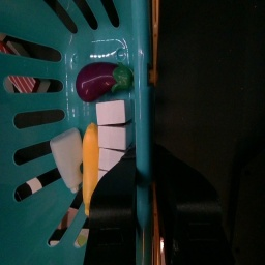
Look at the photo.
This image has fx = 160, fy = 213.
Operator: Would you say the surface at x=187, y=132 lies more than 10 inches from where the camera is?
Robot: No.
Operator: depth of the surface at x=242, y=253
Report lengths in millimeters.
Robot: 224
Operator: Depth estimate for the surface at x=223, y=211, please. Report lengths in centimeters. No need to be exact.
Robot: 22
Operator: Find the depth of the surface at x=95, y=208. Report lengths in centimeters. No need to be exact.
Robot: 7
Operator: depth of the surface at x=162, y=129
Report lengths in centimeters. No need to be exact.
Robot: 22
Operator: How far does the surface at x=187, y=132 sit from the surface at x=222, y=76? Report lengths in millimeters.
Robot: 65
